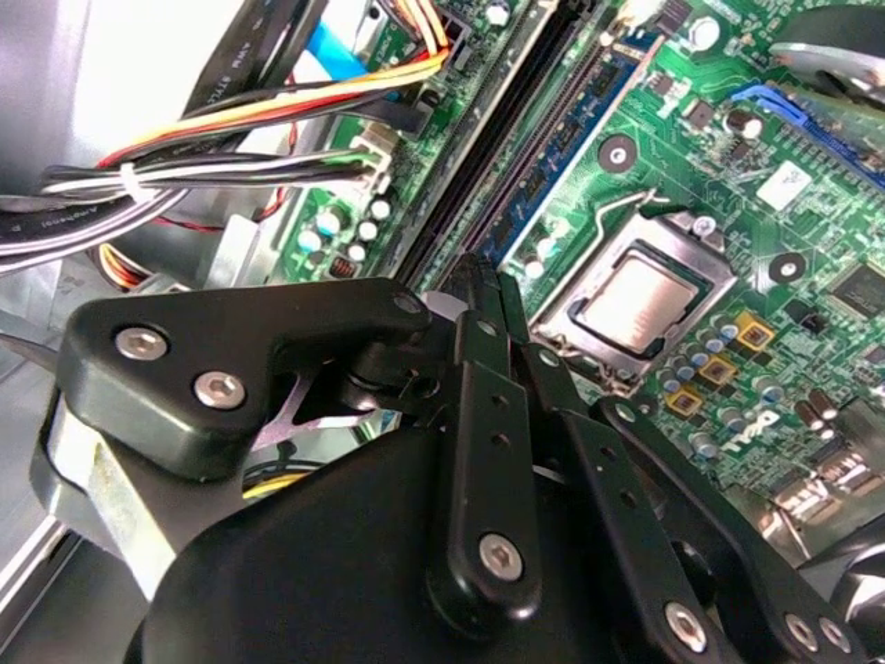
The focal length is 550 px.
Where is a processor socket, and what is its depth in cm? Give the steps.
Position in the image: (631, 298)
Opposite edges: (579, 353), (692, 236)
Span in pixels = √((692 − 579)² + (353 − 236)²) = 163 px
Physical span ≈ 5.7 cm
Depth = focal length × physical span ÷ span in pixels = 550 × 5.7 ÷ 163 = 19.2 cm
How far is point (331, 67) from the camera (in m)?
0.127
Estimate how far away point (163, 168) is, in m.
0.128
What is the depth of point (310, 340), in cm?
9.5
